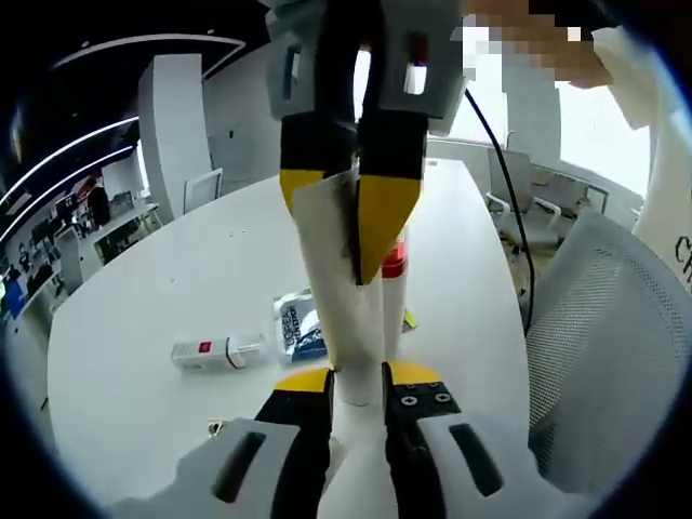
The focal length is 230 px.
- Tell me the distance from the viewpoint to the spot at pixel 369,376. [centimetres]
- Its depth is about 13.2 cm.
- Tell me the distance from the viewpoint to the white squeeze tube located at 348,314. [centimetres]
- Its depth is about 10.1 cm.
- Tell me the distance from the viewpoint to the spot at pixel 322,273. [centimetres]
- Its depth is about 8.6 cm.
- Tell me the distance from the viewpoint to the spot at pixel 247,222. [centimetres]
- Its depth is about 61.0 cm.
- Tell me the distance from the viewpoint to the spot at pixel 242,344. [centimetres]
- Its depth is about 20.9 cm.
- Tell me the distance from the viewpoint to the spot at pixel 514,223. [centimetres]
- Its depth is about 127.1 cm.
